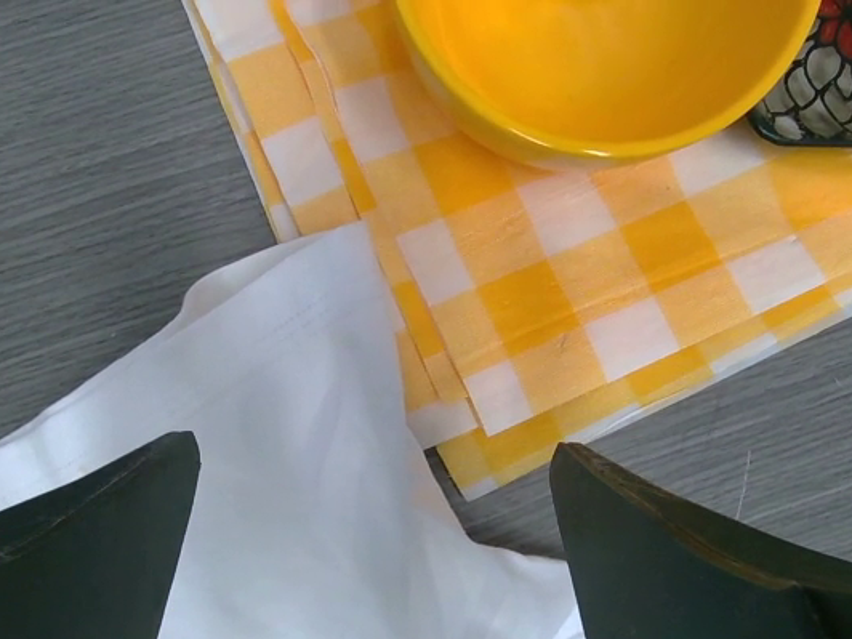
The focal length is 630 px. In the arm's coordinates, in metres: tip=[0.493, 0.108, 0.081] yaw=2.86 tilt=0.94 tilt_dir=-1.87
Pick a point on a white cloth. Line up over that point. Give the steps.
White cloth: pixel (341, 631)
Going straight down, the gripper lands at: (369, 451)
Error right in the image: about -0.008 m
Error up in the image: about -0.058 m
Image right, in the arm's axes = (cos(yaw), sin(yaw)) = (cos(2.86), sin(2.86)) = (-0.961, 0.278)
Image up, in the arm's axes = (-sin(yaw), cos(yaw)) = (-0.278, -0.961)
Move = error right * image right + error up * image up = -0.008 * (-0.961, 0.278) + (-0.058) * (-0.278, -0.961) = (0.024, 0.054) m
New position = tip + move = (0.493, 0.108) + (0.024, 0.054) = (0.517, 0.162) m
Distance to move = sqrt(0.024^2 + 0.054^2) = 0.059 m
Already lined up (within 0.02 m)? 0.059 >= 0.02, so no
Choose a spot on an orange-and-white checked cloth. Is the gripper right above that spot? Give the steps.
Orange-and-white checked cloth: pixel (569, 303)
Going straight down, the gripper lands at: (369, 451)
Error right in the image: about 0.064 m
Error up in the image: about 0.048 m
Image right, in the arm's axes = (cos(yaw), sin(yaw)) = (cos(2.86), sin(2.86)) = (-0.961, 0.278)
Image up, in the arm's axes = (-sin(yaw), cos(yaw)) = (-0.278, -0.961)
Move = error right * image right + error up * image up = 0.064 * (-0.961, 0.278) + 0.048 * (-0.278, -0.961) = (-0.075, -0.028) m
New position = tip + move = (0.493, 0.108) + (-0.075, -0.028) = (0.418, 0.080) m
Distance to move = sqrt((-0.075)^2 + (-0.028)^2) = 0.080 m
Lined up (within 0.02 m)? 0.080 >= 0.02, so no
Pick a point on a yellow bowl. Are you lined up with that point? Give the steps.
Yellow bowl: pixel (548, 80)
Going straight down, the gripper lands at: (369, 451)
Error right in the image: about 0.056 m
Error up in the image: about 0.118 m
Image right, in the arm's axes = (cos(yaw), sin(yaw)) = (cos(2.86), sin(2.86)) = (-0.961, 0.278)
Image up, in the arm's axes = (-sin(yaw), cos(yaw)) = (-0.278, -0.961)
Move = error right * image right + error up * image up = 0.056 * (-0.961, 0.278) + 0.118 * (-0.278, -0.961) = (-0.087, -0.098) m
New position = tip + move = (0.493, 0.108) + (-0.087, -0.098) = (0.406, 0.010) m
Distance to move = sqrt((-0.087)^2 + (-0.098)^2) = 0.131 m
Lined up (within 0.02 m)? 0.131 >= 0.02, so no
